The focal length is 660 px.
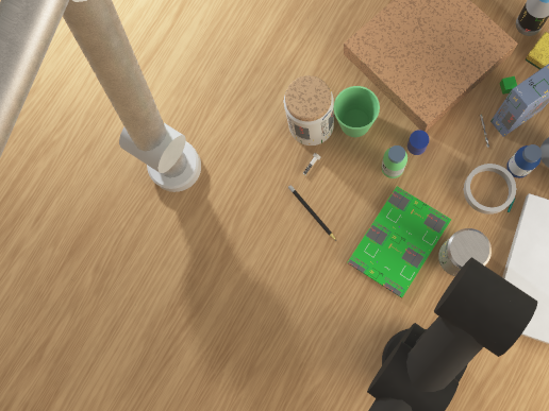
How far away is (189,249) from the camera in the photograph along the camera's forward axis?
1279 mm

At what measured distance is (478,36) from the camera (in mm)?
1259

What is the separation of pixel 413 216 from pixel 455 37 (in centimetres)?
35.4

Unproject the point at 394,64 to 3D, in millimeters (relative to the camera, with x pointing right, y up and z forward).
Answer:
(229, 271, 1264)

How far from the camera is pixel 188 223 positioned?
1289 millimetres

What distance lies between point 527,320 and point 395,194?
1.494ft

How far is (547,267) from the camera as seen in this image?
1.187 m

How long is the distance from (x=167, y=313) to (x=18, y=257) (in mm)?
319

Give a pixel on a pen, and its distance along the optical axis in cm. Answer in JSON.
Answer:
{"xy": [311, 211], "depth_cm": 126.3}

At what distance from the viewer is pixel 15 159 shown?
4.430ft

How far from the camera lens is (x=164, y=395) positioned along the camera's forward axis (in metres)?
1.227

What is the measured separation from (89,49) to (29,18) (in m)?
0.144

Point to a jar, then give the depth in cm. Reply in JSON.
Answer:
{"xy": [310, 109], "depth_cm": 115.3}

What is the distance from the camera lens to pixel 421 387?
93.9cm

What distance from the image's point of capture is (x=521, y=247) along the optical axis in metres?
1.198

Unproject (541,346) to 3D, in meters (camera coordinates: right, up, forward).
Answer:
(0.479, -0.254, 1.181)
